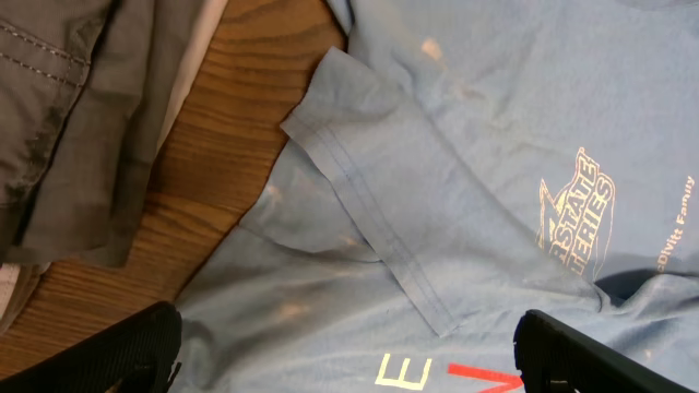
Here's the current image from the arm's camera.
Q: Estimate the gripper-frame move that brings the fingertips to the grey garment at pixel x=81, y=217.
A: 0.099m to the left / 0.008m up / 0.043m forward
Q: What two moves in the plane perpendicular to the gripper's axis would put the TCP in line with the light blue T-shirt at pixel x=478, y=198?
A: 0.079m to the right / 0.024m down
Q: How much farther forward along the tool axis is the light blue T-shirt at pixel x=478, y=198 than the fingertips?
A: 0.125m
